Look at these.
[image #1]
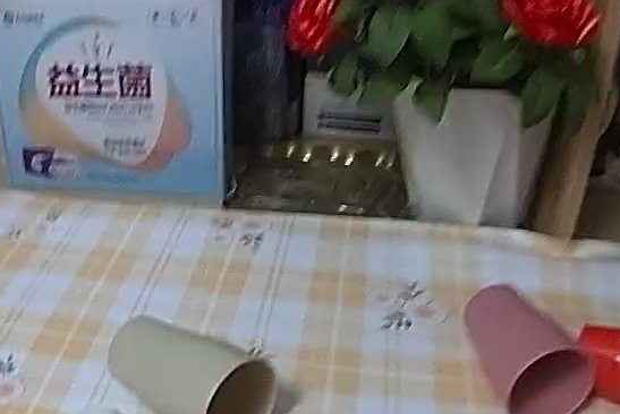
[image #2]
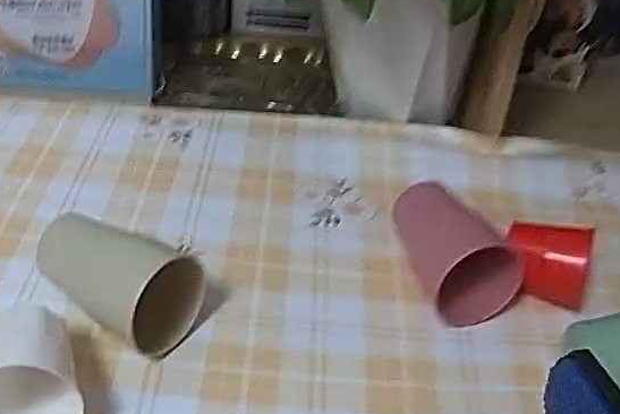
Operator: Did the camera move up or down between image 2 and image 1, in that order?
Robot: Up.
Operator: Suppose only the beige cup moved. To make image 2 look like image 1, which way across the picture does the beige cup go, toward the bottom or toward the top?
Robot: Toward the bottom.
